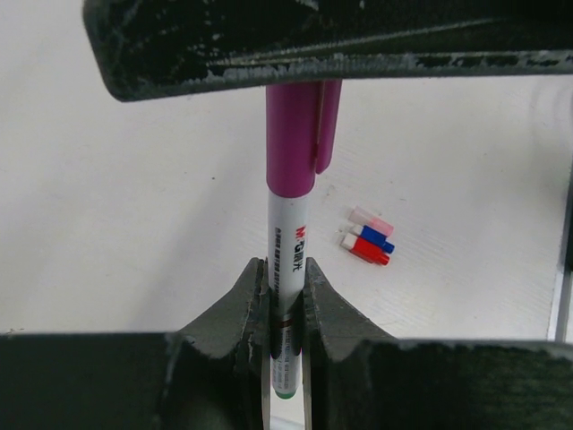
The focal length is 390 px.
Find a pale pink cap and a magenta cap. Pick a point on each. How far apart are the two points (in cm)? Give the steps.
Pale pink cap: pixel (362, 217), depth ≈ 34.2 cm
Magenta cap: pixel (302, 103), depth ≈ 7.4 cm
Difference in the image plane ≈ 6.3 cm
Depth difference = 34.2 − 7.4 = 26.8 cm
Total distance = √(difference in the image plane² + depth difference²) = √(6.3² + 26.8²) = 27.5 cm
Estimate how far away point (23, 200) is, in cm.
29.8
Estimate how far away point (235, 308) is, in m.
0.095
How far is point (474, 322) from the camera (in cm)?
33.5
